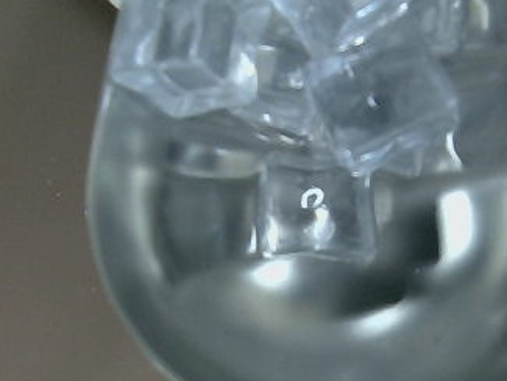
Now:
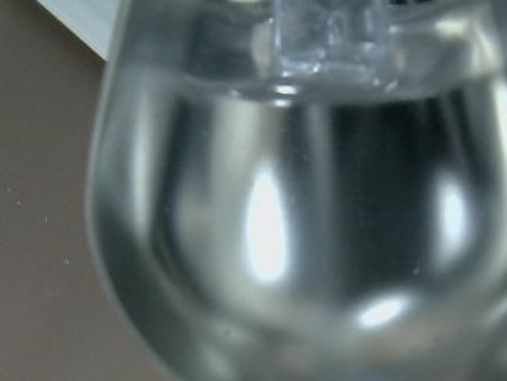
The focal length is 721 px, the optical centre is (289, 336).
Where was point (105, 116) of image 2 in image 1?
moved
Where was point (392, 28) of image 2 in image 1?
out of view
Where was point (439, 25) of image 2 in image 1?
out of view
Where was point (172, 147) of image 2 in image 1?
moved
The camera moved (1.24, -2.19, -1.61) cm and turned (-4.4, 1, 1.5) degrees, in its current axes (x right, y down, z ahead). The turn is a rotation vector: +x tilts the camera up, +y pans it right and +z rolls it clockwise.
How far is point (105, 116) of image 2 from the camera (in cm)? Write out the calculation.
Same point in image 1: it moved, so can't triangulate
Depth by eye ≈ 15.4 cm
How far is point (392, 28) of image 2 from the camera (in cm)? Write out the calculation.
Same point in image 1: out of view, so can't triangulate
Depth by eye ≈ 13.5 cm
